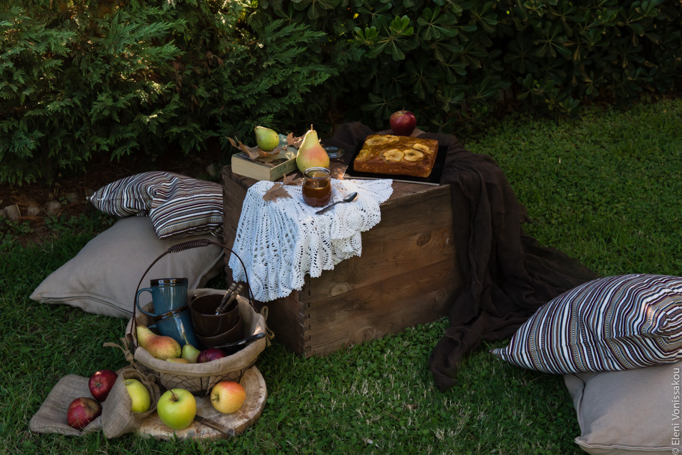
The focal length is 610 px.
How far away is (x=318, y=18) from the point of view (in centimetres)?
450

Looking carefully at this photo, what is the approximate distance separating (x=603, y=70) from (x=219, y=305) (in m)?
4.90

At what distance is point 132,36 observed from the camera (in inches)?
147

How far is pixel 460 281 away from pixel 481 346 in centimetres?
40

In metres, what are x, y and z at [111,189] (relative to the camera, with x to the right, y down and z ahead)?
(-1.46, -0.24, 3.85)

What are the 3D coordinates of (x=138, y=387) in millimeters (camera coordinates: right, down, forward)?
(-849, 673, 2549)

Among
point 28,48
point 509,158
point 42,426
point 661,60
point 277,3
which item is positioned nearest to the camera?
point 42,426

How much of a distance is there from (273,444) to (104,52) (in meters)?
2.61

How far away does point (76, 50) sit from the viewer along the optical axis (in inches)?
151

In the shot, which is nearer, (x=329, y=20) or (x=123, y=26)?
(x=123, y=26)

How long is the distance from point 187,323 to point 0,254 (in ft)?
5.94

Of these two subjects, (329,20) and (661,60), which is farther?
(661,60)

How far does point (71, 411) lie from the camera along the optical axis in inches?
103

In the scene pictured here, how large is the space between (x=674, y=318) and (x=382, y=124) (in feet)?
10.6

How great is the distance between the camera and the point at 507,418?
8.96 feet

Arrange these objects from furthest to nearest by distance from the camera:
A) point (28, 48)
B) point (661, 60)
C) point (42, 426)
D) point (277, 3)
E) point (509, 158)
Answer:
point (661, 60) > point (509, 158) > point (277, 3) > point (28, 48) > point (42, 426)

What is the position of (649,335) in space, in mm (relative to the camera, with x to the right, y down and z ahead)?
(1197, 418, 2355)

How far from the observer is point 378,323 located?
323 centimetres

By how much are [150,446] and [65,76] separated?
2472mm

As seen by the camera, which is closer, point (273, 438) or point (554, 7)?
point (273, 438)

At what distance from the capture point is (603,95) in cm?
643

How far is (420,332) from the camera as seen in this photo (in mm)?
3316

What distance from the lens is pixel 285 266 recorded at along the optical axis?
2.80 m
